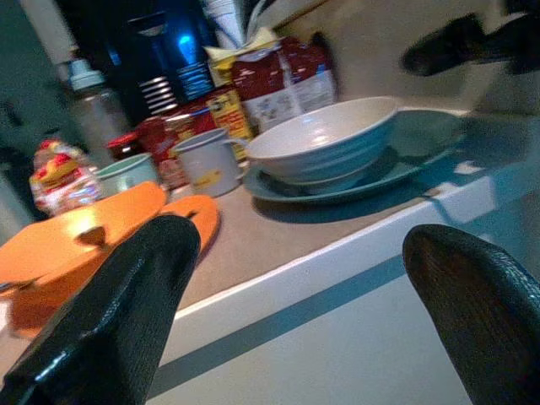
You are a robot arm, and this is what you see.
The camera sees the spot at (449,237) at a depth of 0.080 meters.
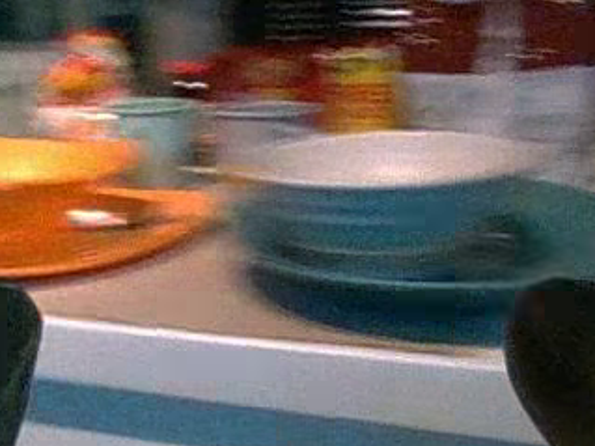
The camera sees the spot at (271,420) at a depth of 0.340 meters.
